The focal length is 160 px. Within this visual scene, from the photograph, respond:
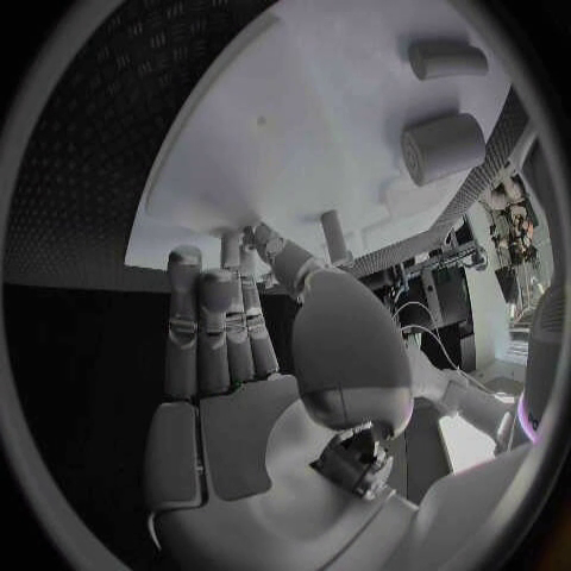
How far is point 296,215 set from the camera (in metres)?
0.136

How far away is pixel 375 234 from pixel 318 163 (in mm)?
195

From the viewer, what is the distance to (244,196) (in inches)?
3.75

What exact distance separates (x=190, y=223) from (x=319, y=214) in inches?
4.40

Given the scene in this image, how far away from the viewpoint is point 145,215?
90 millimetres

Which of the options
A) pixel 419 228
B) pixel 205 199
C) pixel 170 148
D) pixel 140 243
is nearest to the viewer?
pixel 170 148

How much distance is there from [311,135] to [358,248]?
10.06 inches

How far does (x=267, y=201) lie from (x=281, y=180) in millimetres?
19

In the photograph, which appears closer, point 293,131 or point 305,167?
point 293,131

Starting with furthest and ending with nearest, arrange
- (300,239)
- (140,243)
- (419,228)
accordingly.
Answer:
1. (419,228)
2. (300,239)
3. (140,243)

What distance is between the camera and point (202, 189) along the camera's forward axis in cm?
7.8

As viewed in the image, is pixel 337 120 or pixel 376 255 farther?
pixel 376 255

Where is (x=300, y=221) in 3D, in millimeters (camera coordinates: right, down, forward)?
(19, -48, 147)

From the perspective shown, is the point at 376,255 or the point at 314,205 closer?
the point at 314,205

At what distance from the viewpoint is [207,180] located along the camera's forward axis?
0.073 metres

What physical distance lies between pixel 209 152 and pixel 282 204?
0.211 ft

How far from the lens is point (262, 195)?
0.100 m

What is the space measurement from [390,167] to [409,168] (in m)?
0.024

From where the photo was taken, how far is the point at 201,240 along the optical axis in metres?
0.145

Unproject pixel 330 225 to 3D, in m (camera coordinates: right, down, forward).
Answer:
(0.043, -0.041, 0.132)

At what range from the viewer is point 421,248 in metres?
0.432

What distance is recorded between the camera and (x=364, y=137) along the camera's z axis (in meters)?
0.079

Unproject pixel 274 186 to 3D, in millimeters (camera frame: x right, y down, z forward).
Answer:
(-4, -50, 95)
